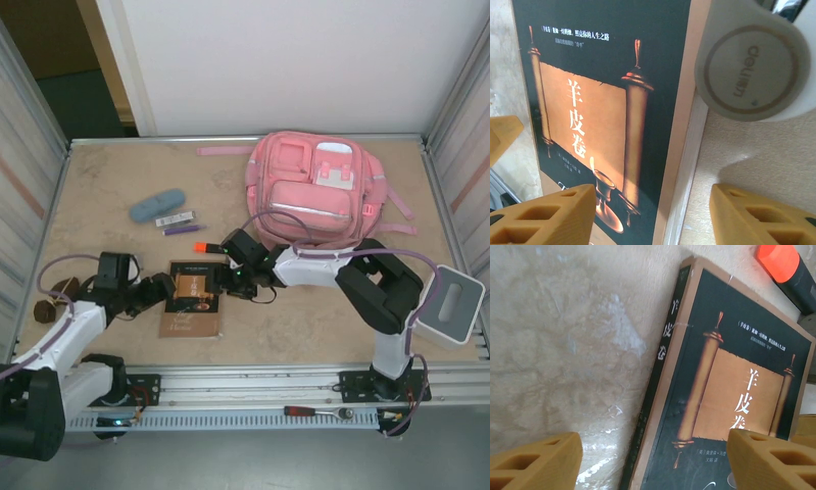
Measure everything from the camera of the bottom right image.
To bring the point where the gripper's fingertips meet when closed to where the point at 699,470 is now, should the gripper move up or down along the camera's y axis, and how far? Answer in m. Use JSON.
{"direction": "down", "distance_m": 0.033}

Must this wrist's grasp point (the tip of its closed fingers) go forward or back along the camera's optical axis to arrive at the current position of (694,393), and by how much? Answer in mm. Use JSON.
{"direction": "forward", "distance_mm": 25}

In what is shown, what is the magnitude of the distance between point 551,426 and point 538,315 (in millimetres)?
52

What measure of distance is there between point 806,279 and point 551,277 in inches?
7.70

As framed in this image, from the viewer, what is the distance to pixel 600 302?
10.0cm

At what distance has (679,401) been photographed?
0.373 ft

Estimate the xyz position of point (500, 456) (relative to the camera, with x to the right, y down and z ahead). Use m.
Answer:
(-0.053, 0.032, 0.070)

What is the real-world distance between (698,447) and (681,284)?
10.0 cm

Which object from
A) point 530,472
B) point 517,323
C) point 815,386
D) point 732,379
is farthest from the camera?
point 815,386

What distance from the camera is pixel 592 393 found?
0.338 ft

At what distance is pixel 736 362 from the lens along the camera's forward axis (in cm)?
13.2

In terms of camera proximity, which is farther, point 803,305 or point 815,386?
point 815,386

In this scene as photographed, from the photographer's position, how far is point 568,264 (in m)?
0.091

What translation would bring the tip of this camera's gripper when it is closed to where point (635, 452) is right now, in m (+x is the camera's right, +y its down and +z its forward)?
(-0.009, 0.014, 0.017)

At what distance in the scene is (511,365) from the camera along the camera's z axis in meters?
0.085

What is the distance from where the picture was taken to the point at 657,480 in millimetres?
112

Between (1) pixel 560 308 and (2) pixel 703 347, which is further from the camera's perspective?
(2) pixel 703 347

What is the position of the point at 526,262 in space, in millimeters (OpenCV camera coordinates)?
(-53, -44, 83)

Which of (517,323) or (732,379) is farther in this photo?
(732,379)

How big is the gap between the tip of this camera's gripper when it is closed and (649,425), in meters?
0.014

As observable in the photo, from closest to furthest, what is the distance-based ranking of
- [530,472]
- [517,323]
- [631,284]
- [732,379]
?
[530,472] < [517,323] < [631,284] < [732,379]

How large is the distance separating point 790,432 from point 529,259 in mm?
225

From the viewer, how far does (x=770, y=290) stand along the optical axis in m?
0.167

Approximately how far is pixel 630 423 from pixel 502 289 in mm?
88

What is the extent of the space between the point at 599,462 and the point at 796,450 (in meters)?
0.093

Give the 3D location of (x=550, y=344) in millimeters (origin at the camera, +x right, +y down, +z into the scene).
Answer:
(-46, -10, 91)

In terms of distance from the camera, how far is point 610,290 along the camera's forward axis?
0.102m
